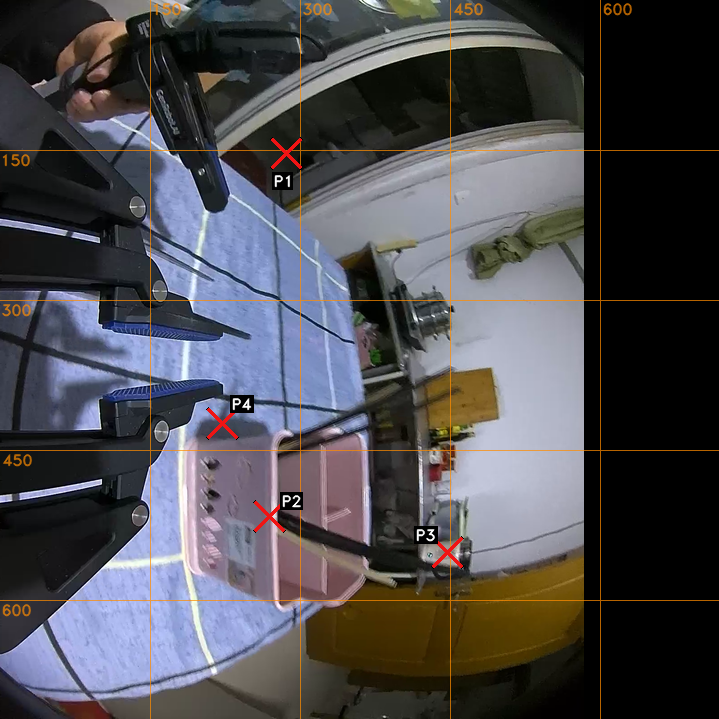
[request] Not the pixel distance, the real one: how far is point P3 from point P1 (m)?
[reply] about 3.727 meters
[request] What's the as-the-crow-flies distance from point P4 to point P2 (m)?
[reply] about 0.136 meters
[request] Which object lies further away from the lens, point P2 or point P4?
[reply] point P4
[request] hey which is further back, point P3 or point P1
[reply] point P1
